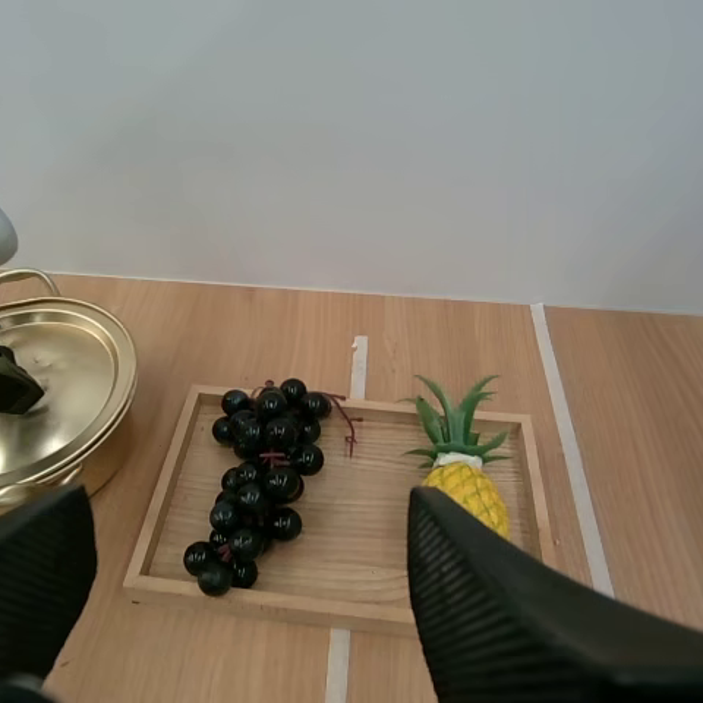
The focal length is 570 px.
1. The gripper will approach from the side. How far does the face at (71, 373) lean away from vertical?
around 81 degrees
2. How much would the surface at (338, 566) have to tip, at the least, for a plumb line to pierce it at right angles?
around 0 degrees
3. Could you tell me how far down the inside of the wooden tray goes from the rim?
around 1.6 cm
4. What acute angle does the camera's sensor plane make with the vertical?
around 47 degrees
